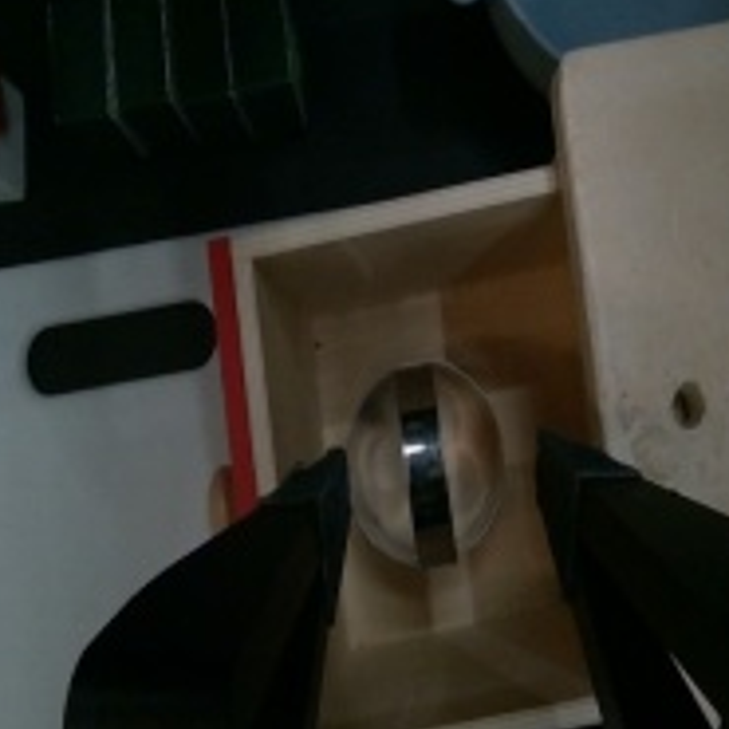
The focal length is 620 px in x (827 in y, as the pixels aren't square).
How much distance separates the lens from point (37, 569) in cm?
28.9

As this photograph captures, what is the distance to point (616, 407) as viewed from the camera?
0.511ft

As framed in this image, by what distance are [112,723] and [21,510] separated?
0.257 m

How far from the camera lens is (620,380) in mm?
157

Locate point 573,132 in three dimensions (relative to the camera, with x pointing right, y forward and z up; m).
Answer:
(0.057, 0.167, 0.048)

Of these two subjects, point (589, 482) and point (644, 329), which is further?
point (644, 329)

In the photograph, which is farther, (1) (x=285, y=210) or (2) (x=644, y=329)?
(1) (x=285, y=210)

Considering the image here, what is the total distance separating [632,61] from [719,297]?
0.054 meters

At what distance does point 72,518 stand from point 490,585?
192 mm

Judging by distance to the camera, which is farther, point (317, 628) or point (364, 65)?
point (364, 65)

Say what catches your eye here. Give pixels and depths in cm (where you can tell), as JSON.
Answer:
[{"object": "round metal cutter", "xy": [431, 455]}, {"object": "white cutting board", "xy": [68, 545], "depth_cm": 28.9}]

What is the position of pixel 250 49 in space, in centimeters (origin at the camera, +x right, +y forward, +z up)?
(-4.9, 27.5, 10.2)

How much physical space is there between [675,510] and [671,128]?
10.2cm

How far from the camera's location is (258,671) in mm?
80

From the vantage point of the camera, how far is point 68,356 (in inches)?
11.78

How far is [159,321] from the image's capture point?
0.298 metres

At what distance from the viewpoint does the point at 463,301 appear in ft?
0.897

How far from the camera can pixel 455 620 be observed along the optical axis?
25.5cm
